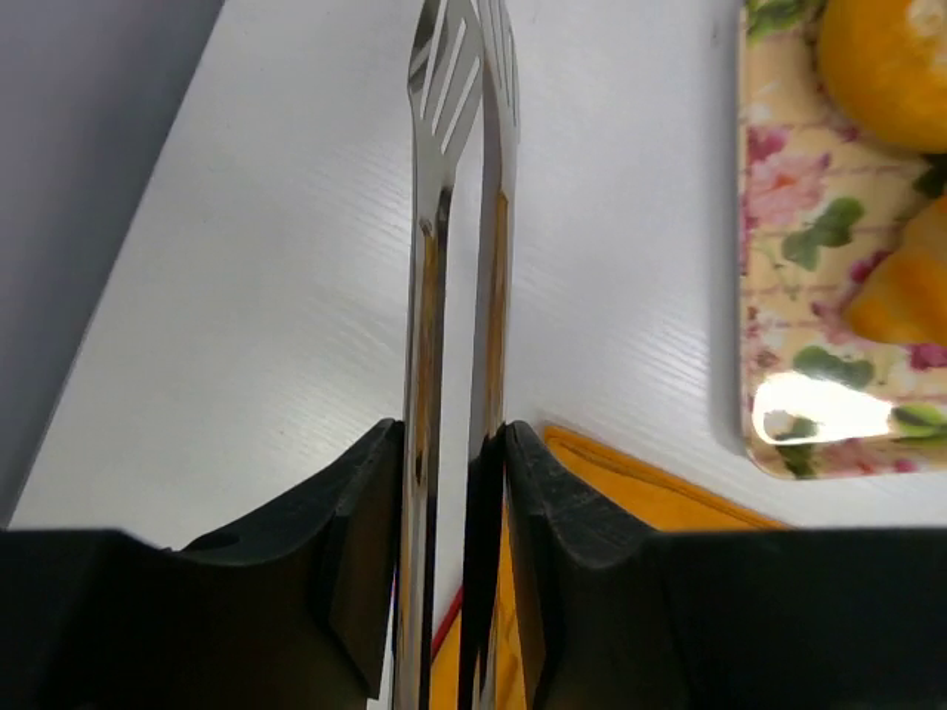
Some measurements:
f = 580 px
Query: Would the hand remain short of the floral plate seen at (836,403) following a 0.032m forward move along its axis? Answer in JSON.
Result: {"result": true}
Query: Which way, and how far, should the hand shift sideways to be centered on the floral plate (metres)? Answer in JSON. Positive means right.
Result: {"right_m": 0.166}
